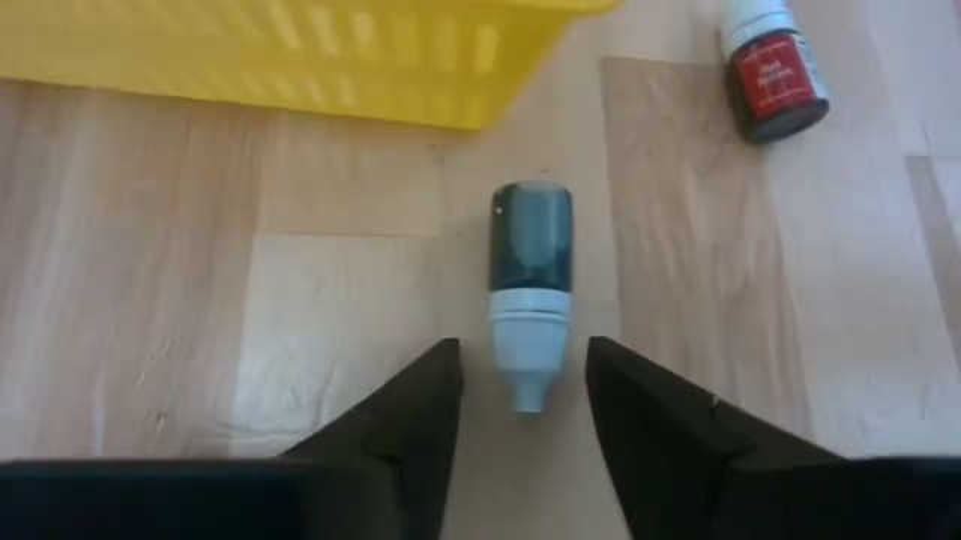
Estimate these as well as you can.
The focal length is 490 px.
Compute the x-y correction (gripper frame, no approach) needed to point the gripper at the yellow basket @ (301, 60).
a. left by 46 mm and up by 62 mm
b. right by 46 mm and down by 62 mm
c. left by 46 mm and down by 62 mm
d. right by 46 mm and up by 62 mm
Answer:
a.
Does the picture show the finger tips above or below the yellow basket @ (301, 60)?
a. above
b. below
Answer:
b.
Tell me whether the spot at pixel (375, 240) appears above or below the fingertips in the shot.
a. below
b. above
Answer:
b.
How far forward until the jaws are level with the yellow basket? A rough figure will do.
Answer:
7 mm
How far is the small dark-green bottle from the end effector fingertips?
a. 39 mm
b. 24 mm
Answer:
b.
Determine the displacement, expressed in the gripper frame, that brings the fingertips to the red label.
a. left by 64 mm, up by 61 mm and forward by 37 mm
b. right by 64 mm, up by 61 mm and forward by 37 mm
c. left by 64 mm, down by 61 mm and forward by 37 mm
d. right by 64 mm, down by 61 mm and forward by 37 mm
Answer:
b.
